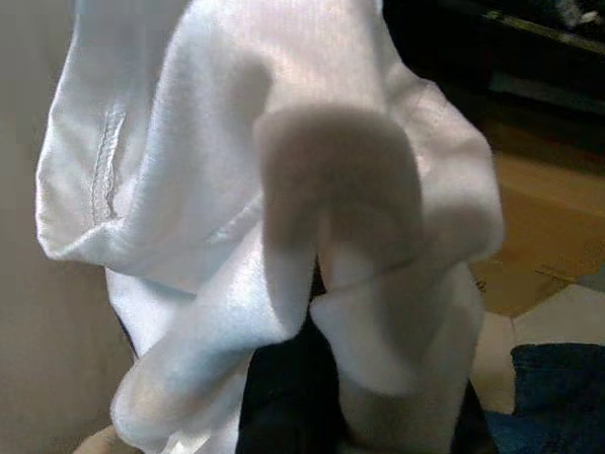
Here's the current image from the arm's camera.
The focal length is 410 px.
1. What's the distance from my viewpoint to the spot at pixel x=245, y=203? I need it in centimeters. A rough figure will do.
Looks like 8 centimeters.
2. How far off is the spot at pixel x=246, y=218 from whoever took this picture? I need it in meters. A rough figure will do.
About 0.08 meters from the camera.
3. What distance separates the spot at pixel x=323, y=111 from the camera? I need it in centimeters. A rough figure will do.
Its depth is about 6 centimeters.
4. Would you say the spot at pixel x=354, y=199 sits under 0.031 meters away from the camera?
no
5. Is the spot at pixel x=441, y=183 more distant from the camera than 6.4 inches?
no
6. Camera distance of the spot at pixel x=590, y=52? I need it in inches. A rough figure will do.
Maybe 18 inches.
